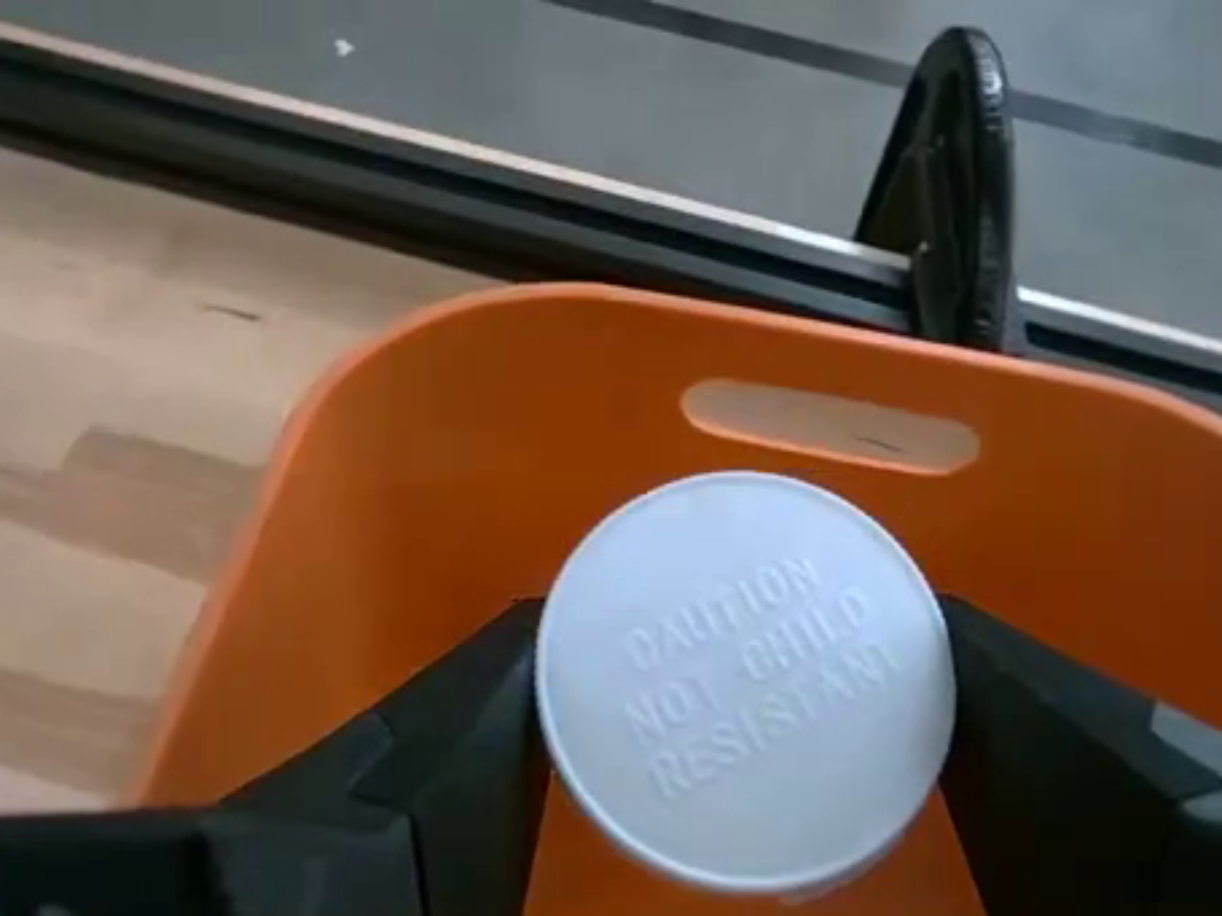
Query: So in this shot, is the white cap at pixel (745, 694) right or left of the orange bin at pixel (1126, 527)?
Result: Left.
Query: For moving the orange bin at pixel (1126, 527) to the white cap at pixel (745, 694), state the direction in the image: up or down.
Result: Down.
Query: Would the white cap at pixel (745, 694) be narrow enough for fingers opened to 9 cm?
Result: Yes.
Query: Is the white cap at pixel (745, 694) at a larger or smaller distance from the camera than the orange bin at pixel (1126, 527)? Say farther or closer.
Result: Closer.
